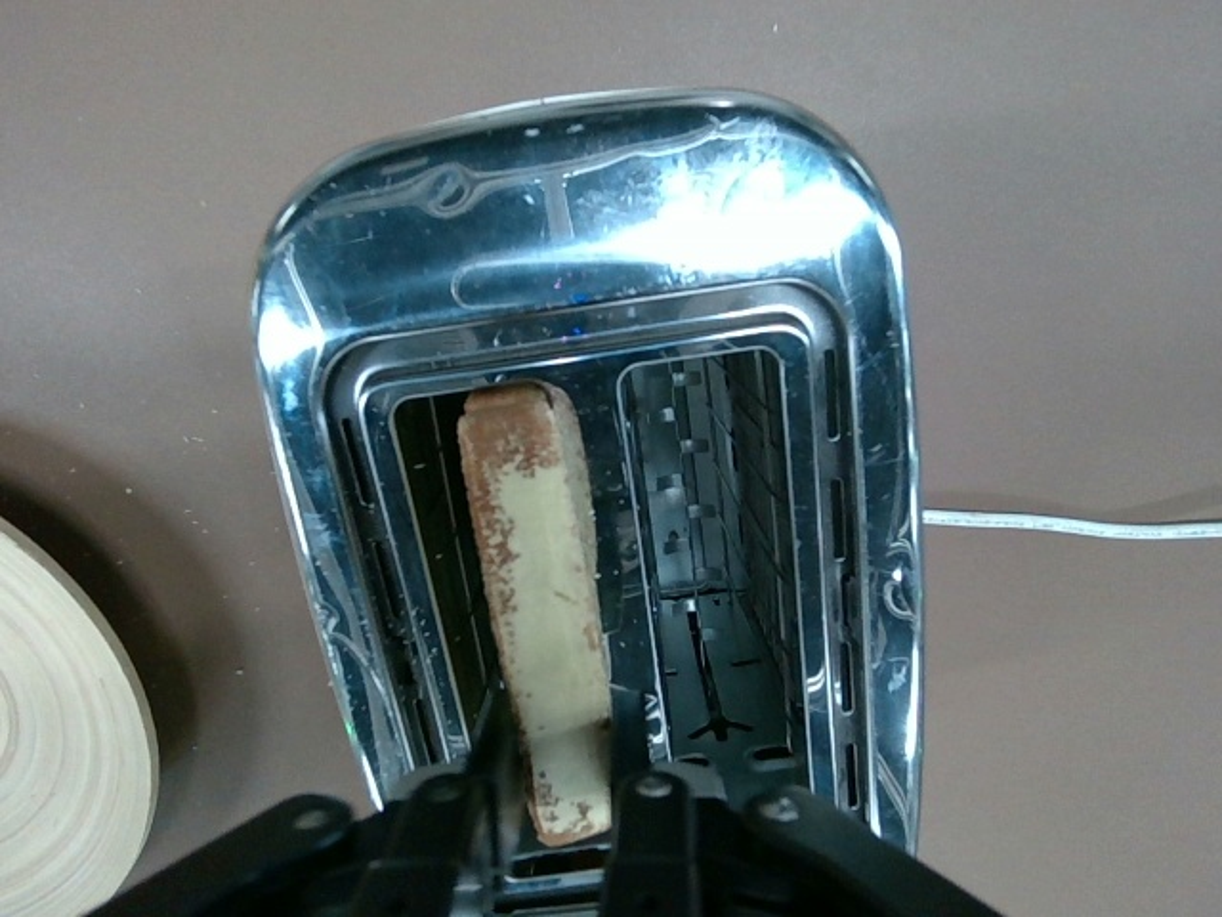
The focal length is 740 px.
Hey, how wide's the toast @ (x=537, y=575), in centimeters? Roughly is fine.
Best guess: 2 cm.
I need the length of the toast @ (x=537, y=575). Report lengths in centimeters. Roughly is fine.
Approximately 10 cm.
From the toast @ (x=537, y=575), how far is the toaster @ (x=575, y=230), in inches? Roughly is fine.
Somewhere around 3 in.
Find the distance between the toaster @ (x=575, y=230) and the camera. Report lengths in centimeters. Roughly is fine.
Around 15 cm.
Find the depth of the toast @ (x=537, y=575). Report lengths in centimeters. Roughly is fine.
The depth is 15 cm.
